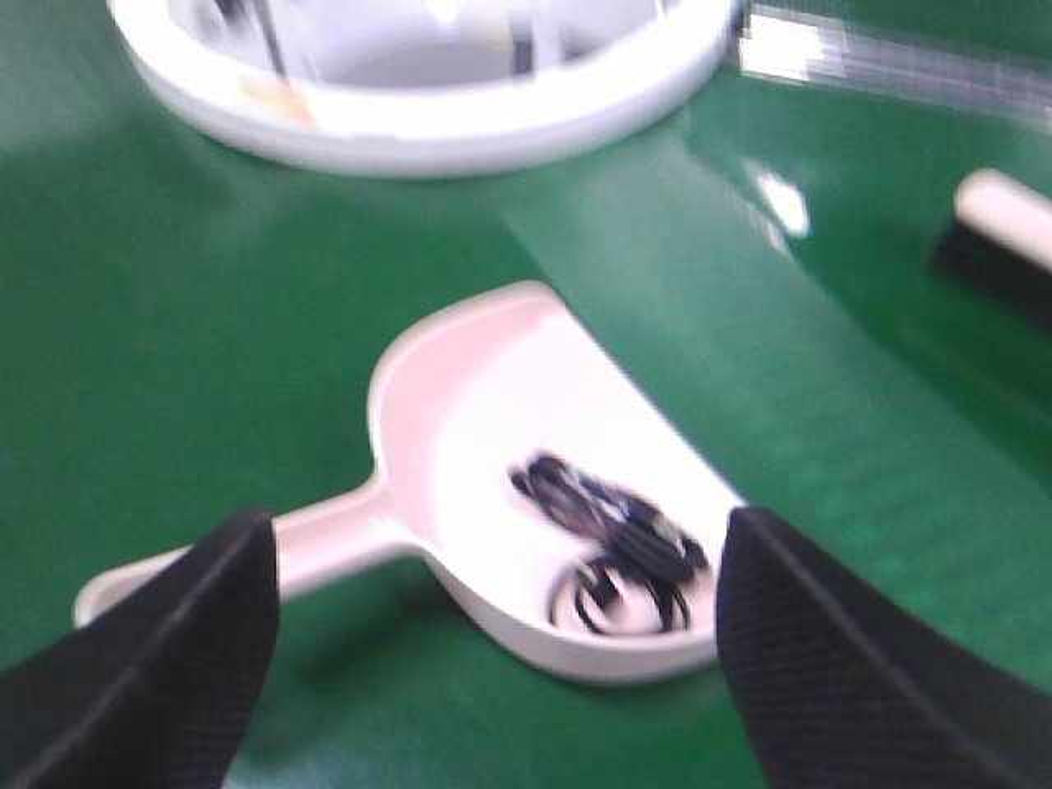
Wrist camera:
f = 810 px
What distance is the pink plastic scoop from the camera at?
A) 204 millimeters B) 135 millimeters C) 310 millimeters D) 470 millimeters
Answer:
D) 470 millimeters
